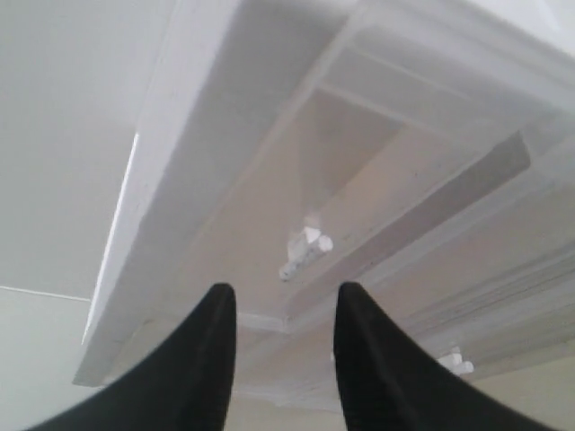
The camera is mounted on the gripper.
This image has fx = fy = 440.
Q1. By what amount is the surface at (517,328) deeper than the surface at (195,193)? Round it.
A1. 0.11 m

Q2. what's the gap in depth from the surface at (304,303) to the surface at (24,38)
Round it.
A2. 0.15 m

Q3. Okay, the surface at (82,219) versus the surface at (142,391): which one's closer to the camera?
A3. the surface at (142,391)

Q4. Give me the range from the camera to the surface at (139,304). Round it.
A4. 0.20 m

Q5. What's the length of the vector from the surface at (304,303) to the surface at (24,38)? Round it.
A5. 0.32 m

